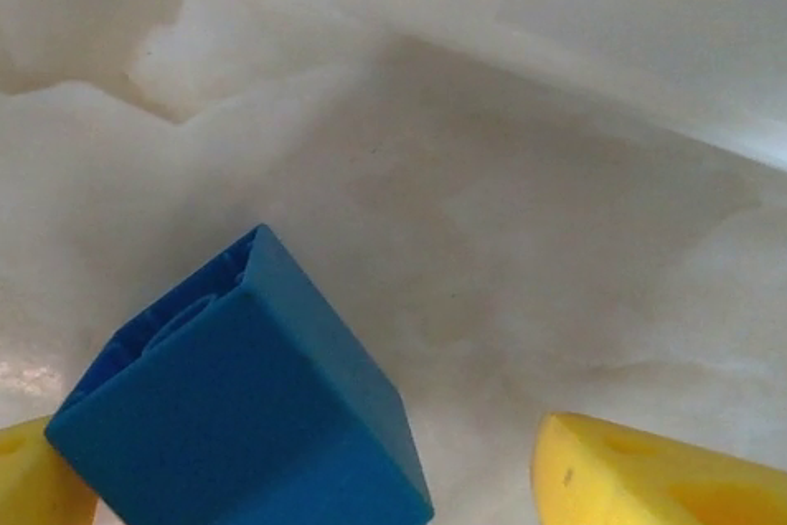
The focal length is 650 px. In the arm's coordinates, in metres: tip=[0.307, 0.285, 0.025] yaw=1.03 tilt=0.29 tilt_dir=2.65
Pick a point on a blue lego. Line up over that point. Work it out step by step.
Blue lego: at (238, 428)
Going straight down, the gripper lands at: (318, 445)
Error right in the image ≈ -0.009 m
Error up in the image ≈ 0.011 m
Image right, in the arm's axes = (cos(yaw), sin(yaw)) = (cos(1.03), sin(1.03)) = (0.515, 0.857)
Image up, in the arm's axes = (-sin(yaw), cos(yaw)) = (-0.857, 0.515)
Move = error right × image right + error up × image up = -0.009 × (0.515, 0.857) + 0.011 × (-0.857, 0.515) = (-0.014, -0.002) m
New position = tip + move = (0.307, 0.285) + (-0.014, -0.002) = (0.293, 0.283) m
Distance to move = √((-0.014)² + (-0.002)²) = 0.014 m
Lined up already (within 0.02 m)? 0.014 < 0.02, so yes
